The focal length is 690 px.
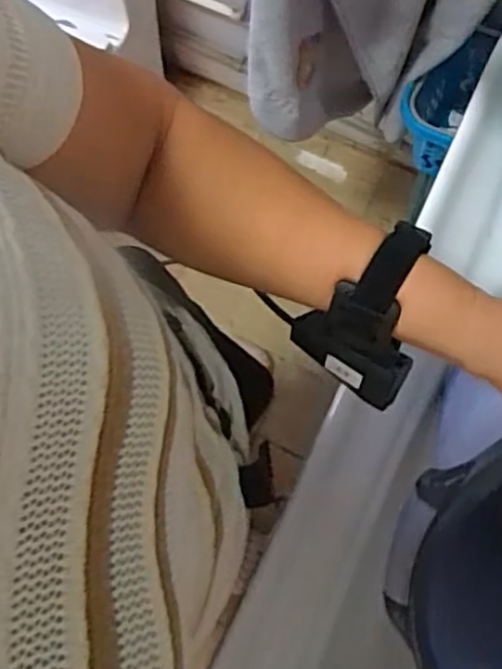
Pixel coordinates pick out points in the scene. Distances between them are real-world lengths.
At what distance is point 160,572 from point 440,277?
195mm

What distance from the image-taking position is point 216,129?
1.206ft

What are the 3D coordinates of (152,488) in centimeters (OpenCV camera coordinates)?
(-3.2, 4.8, 25.7)

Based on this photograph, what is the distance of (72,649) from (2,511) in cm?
4.4

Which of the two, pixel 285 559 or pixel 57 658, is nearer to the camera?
pixel 57 658

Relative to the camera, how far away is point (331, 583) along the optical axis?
1.871ft

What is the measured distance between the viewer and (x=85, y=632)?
229mm

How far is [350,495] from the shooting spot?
0.586 meters

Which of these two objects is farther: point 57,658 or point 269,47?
point 269,47

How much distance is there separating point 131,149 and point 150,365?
0.143 metres

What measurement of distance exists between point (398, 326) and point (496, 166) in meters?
0.365

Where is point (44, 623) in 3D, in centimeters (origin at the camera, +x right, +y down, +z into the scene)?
(-5.6, 7.7, 22.2)

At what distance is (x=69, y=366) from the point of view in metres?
0.227

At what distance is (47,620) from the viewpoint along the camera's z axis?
223 millimetres

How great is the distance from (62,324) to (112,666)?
100 millimetres

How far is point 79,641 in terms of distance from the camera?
0.227 m

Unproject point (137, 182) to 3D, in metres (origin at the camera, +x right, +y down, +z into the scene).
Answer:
(-0.058, -0.081, 0.357)

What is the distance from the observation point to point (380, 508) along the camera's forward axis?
58.1cm

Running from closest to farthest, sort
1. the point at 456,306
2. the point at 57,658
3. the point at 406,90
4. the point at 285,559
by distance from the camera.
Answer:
the point at 57,658, the point at 456,306, the point at 285,559, the point at 406,90

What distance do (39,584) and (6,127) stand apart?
0.521 ft

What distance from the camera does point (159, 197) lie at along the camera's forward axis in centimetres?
36.0

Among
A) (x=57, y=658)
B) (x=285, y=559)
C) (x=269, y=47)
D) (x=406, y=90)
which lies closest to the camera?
(x=57, y=658)

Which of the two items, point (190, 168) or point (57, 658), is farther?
point (190, 168)
